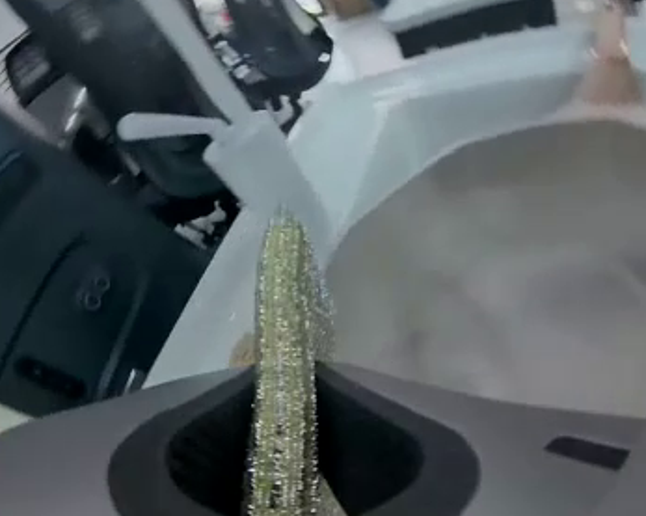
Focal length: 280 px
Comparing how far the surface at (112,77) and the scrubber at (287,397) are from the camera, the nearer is the scrubber at (287,397).
